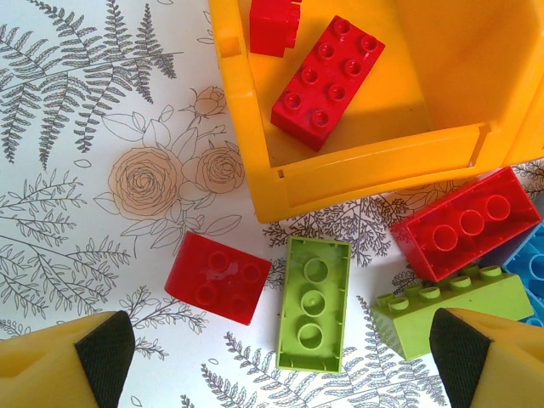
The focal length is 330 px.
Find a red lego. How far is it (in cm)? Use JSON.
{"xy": [214, 276], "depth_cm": 15.5}
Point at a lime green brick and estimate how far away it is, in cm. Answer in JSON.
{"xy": [310, 343], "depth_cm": 16.3}
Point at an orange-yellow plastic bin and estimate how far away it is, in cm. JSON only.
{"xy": [448, 105], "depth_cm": 17.3}
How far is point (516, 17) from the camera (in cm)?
12.5
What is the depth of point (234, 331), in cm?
17.2
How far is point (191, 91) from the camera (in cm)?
18.8
